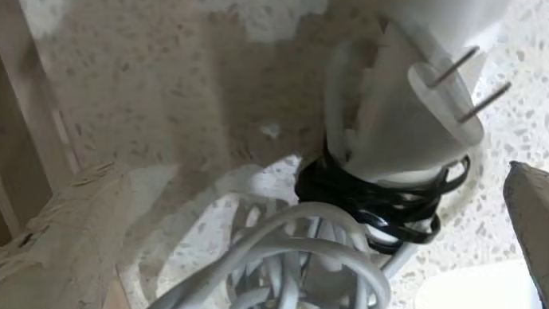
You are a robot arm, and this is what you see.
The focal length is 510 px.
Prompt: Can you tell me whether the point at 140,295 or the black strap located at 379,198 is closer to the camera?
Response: The black strap located at 379,198.

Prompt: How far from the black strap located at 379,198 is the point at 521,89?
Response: About 9.5 centimetres.

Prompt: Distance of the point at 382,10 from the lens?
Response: About 21.6 centimetres.

